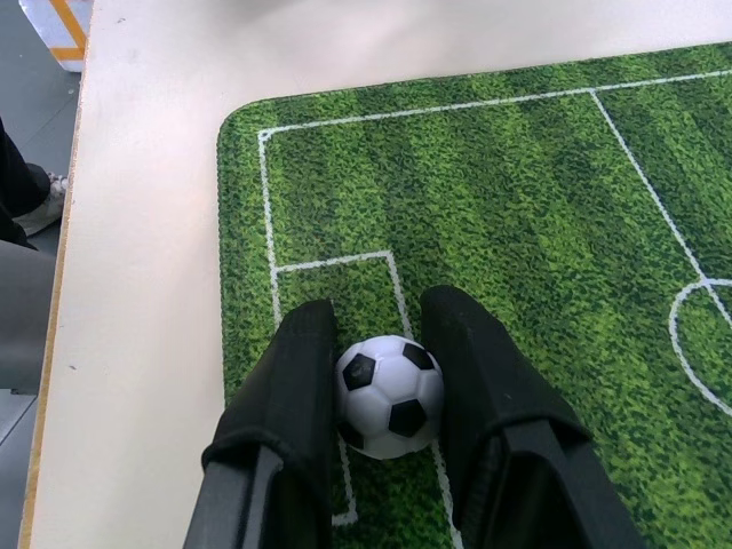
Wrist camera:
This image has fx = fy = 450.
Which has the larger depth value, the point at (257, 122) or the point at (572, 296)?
the point at (257, 122)
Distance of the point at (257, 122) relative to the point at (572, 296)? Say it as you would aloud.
one hundred one millimetres
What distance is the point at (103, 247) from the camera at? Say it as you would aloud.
one hundred nineteen millimetres
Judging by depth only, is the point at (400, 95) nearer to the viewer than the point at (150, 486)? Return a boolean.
false
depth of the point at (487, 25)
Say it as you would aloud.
one hundred sixty-eight millimetres
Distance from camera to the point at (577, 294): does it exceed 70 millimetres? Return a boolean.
true
